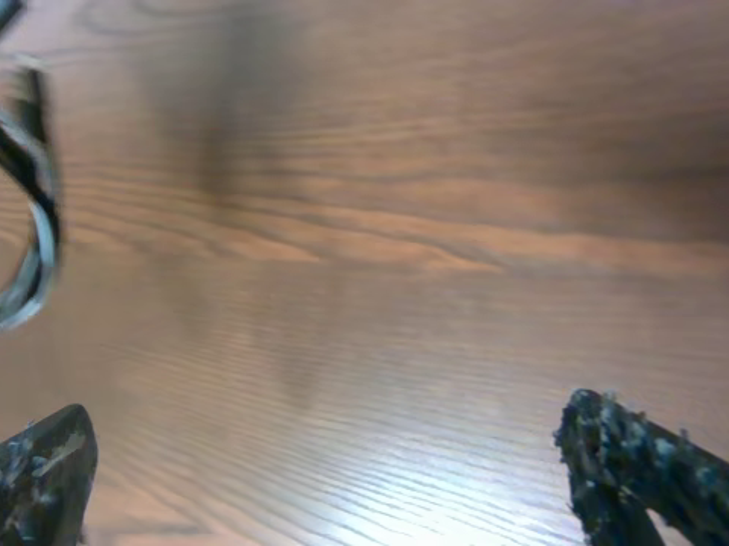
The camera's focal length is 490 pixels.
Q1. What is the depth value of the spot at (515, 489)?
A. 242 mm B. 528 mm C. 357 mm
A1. A.

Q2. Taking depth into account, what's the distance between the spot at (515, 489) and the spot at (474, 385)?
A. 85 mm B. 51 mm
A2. B.

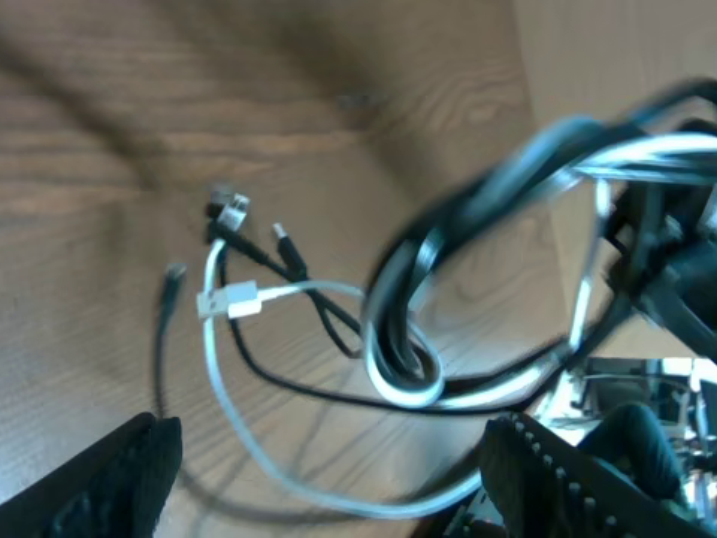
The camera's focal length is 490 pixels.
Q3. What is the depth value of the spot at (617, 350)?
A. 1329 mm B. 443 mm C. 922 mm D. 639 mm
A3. C.

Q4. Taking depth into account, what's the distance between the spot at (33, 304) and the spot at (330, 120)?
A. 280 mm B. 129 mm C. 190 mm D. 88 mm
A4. A.

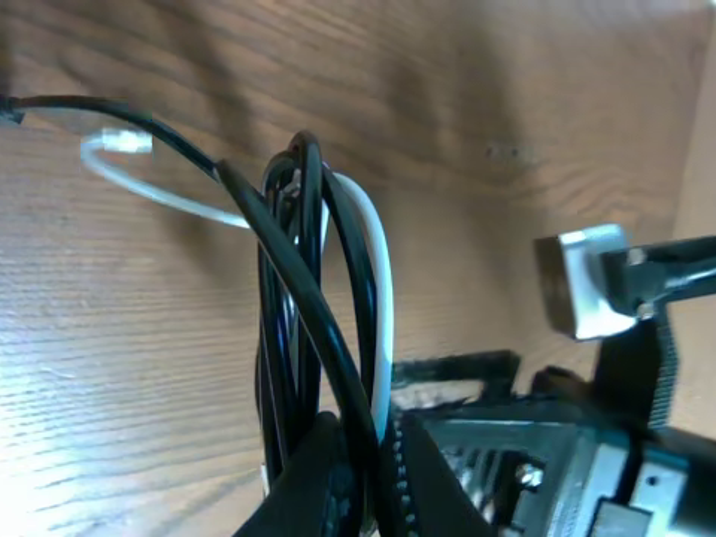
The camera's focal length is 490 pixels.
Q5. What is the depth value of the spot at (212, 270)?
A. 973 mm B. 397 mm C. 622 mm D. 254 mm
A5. D.

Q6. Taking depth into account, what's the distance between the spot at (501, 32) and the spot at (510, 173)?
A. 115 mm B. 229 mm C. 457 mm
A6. A.

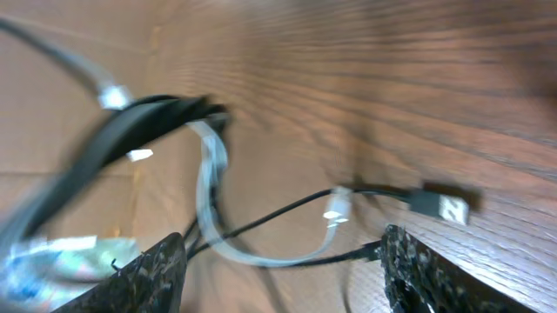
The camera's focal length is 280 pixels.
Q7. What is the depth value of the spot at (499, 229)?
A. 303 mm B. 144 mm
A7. B.

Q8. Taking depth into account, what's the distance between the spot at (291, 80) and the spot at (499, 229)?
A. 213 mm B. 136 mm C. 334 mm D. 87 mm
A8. A.

